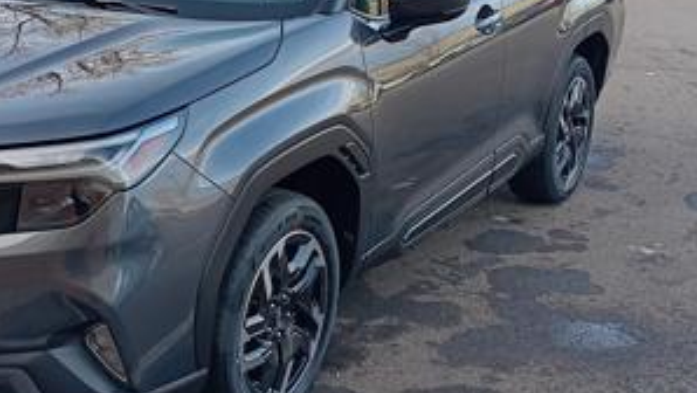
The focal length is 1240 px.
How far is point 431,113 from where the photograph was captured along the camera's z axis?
4.61 metres

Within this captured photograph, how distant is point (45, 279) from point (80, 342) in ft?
0.68

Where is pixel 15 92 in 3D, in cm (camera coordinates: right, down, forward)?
(-87, -27, 318)

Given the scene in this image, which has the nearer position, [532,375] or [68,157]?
[68,157]

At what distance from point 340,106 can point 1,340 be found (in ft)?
4.60

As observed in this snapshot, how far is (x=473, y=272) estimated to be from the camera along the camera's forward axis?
554 centimetres

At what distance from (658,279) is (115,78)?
10.2ft

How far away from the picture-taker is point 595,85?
6.88m

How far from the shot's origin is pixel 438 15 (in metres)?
4.18

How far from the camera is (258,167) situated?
3.51 metres

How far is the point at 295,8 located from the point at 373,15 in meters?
0.34

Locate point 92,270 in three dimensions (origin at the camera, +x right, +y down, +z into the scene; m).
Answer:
(-0.63, 0.18, 3.02)

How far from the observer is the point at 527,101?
5.66 meters

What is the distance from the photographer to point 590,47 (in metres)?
6.74

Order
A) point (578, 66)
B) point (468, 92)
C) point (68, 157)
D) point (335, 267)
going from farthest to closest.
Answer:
point (578, 66)
point (468, 92)
point (335, 267)
point (68, 157)

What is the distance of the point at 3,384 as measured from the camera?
304 centimetres

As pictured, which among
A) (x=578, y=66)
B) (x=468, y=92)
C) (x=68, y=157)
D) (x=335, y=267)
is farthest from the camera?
(x=578, y=66)

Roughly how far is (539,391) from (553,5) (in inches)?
80.6

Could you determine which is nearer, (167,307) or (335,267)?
(167,307)

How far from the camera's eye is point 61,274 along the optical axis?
9.82 feet

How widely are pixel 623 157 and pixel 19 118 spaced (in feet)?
17.5

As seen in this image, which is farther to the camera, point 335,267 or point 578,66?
point 578,66

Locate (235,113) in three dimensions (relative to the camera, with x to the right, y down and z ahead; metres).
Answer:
(-0.32, -0.23, 3.45)
